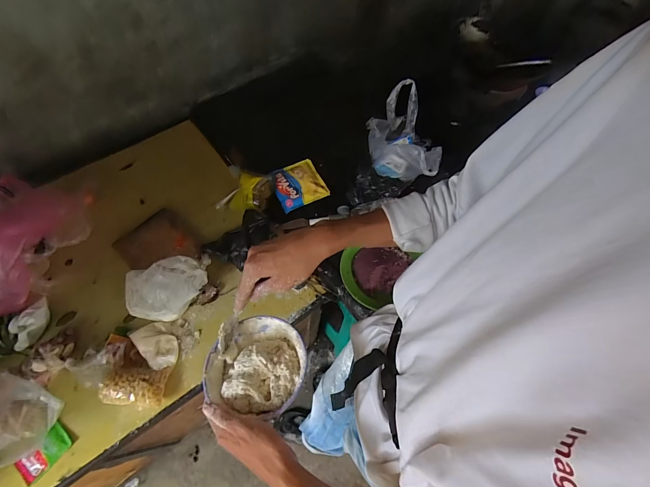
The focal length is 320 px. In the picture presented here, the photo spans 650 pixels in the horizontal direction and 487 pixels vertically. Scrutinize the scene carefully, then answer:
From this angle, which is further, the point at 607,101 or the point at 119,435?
the point at 119,435

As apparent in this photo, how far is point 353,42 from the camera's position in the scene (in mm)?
1244

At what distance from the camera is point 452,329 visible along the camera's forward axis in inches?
12.77

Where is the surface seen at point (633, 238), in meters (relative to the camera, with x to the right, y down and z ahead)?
(0.170, -0.002, 0.181)

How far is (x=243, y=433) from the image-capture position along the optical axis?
1.232 feet

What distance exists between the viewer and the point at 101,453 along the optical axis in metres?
0.610

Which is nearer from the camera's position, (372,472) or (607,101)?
(607,101)

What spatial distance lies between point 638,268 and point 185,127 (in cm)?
108.0

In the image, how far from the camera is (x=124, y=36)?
2.653 feet

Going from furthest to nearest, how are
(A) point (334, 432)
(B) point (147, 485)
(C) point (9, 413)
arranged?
(B) point (147, 485) → (A) point (334, 432) → (C) point (9, 413)

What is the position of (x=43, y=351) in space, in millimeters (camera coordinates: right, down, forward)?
(-594, 229, 652)

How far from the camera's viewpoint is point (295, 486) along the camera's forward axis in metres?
0.352

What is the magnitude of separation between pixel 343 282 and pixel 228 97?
2.578ft

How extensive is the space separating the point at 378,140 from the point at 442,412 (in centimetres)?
56.0

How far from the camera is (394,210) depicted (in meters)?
0.428

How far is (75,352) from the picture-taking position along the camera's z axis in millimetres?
691

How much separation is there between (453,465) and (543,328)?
0.137 m

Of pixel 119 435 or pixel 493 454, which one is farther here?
pixel 119 435

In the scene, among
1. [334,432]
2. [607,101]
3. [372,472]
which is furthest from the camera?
[334,432]

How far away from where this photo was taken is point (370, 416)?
41.9 cm

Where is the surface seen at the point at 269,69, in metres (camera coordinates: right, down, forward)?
(-0.189, -0.587, 1.094)

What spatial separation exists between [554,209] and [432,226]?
0.187 metres

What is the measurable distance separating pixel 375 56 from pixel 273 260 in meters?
1.253
